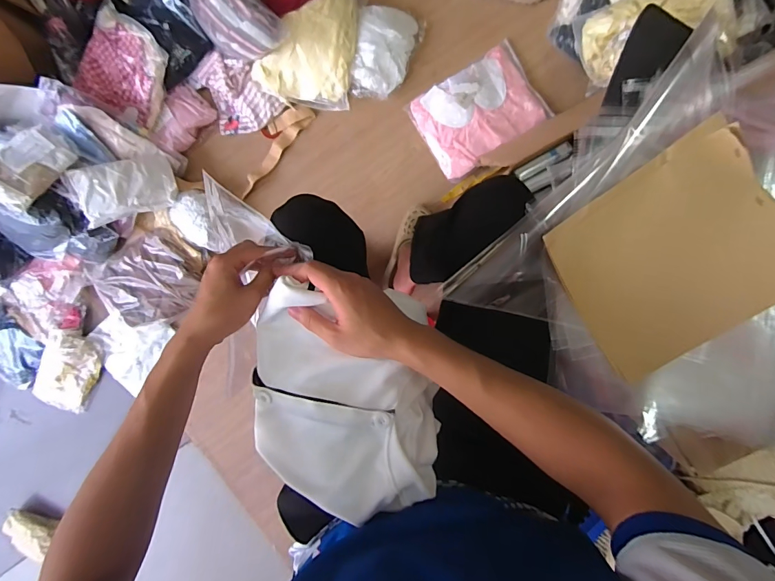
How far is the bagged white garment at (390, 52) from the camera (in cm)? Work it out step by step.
Edges: (384, 5), (384, 99)
Real size ≈ 24.6 cm
Size in pixels = 99 − 5 = 94 px
Focal length ≈ 390 px
Distance from the camera = focal length × real size ÷ size in pixels = 390 × 24.6 ÷ 94 = 102.1 cm
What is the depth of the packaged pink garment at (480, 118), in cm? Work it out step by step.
Edges: (427, 145), (528, 81)
Real size ≈ 32.0 cm
Size in pixels = √((528 − 427)² + (145 − 81)²) = 120 px
Distance from the camera = focal length × real size ÷ size in pixels = 390 × 32.0 ÷ 120 = 104.0 cm
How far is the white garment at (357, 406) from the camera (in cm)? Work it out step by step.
Edges: (256, 345), (436, 489)
Real size ≈ 26.7 cm
Size in pixels = √((436 − 256)² + (489 − 345)²) = 231 px
Distance from the camera = focal length × real size ÷ size in pixels = 390 × 26.7 ÷ 231 = 45.1 cm
